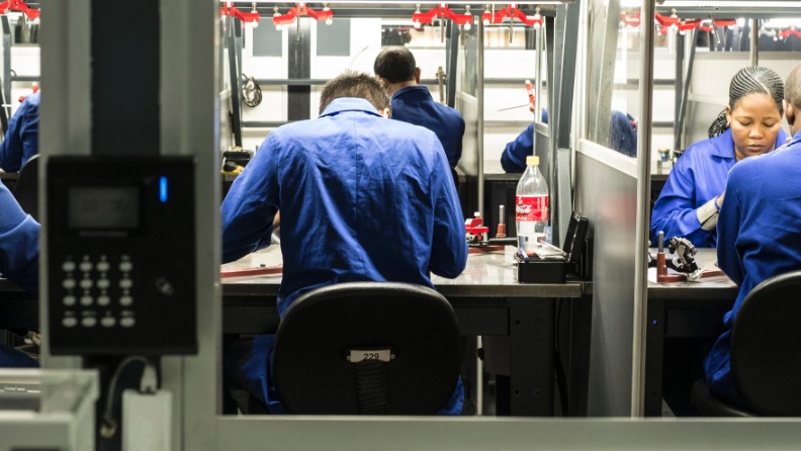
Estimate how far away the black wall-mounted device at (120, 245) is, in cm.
107.5
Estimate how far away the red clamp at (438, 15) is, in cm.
435.5
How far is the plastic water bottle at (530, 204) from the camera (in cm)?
309.4
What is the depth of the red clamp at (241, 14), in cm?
511.7
